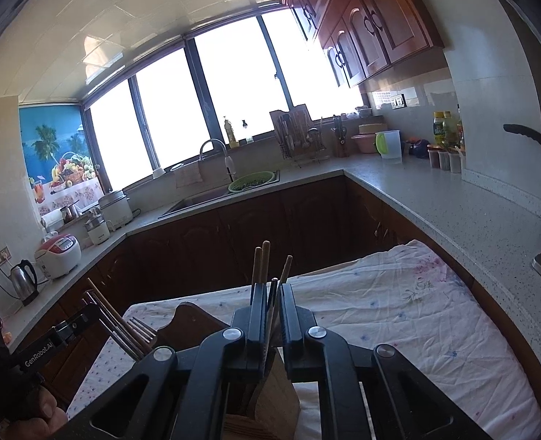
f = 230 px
(1) Compared with the spot at pixel column 317, row 244, is the spot at pixel column 384, row 318 closer to the camera?
(A) No (B) Yes
Solution: (B) Yes
(2) need distance the spot at pixel column 317, row 244 to the spot at pixel column 384, row 318
(A) 0.57 metres (B) 0.98 metres (C) 1.71 metres (D) 0.33 metres
Solution: (B) 0.98 metres
(3) Quick sanity check: the spot at pixel column 208, row 101 more than 0.78 metres out from the camera?
(A) Yes (B) No
Solution: (A) Yes
(4) Where along the depth axis is the spot at pixel column 449, row 295, counting from the camera?
(A) 0.27 metres (B) 0.40 metres
Solution: (A) 0.27 metres
(5) what depth is the spot at pixel column 214, row 169 at
(A) 9.50 metres (B) 2.98 metres (C) 1.67 metres (D) 5.32 metres
Solution: (C) 1.67 metres
(6) How far is the spot at pixel column 214, row 169 located from the spot at pixel column 441, row 169?
(A) 2.17 metres (B) 1.49 metres
Solution: (B) 1.49 metres
